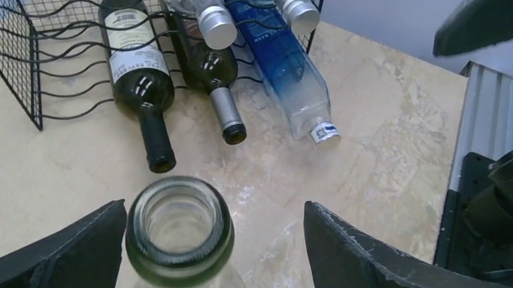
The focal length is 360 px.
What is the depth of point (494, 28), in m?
0.15
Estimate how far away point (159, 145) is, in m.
0.38
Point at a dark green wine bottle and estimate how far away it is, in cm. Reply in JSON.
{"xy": [209, 65], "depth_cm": 45.1}
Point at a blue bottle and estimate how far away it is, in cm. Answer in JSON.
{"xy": [295, 84], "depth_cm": 43.4}
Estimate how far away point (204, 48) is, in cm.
45.8
